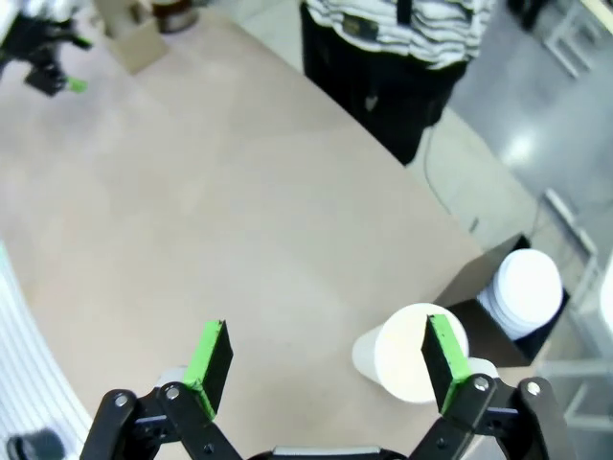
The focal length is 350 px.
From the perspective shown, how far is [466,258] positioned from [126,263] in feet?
1.637

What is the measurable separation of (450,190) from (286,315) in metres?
1.361

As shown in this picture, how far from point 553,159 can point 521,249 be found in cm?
190.1

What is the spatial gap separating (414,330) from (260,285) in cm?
22.7

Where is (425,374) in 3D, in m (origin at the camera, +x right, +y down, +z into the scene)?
(0.105, 0.120, 0.279)

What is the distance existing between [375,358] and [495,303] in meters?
0.165

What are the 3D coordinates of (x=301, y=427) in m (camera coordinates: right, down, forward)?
(-0.007, 0.243, 0.399)

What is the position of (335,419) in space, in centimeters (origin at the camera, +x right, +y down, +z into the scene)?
(3.7, 23.4, 40.6)

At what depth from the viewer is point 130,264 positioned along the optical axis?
44.5 centimetres

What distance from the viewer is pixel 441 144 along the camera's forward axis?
1.643 metres

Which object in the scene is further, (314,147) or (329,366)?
(314,147)

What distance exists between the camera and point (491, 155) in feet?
5.425

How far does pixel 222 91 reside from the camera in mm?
546

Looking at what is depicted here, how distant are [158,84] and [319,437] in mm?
618

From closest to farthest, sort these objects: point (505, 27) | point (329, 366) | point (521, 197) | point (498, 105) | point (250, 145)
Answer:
point (329, 366) < point (250, 145) < point (521, 197) < point (498, 105) < point (505, 27)

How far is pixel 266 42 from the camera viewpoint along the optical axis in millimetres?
1871

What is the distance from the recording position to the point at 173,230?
0.466 m

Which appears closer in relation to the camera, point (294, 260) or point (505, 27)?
point (294, 260)

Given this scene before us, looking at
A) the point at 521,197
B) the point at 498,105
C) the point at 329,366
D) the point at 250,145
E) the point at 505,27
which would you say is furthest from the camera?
the point at 505,27

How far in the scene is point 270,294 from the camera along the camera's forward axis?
451 millimetres

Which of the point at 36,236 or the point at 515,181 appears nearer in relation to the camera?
the point at 36,236

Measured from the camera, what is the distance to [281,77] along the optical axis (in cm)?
56.4

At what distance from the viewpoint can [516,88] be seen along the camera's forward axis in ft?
6.081
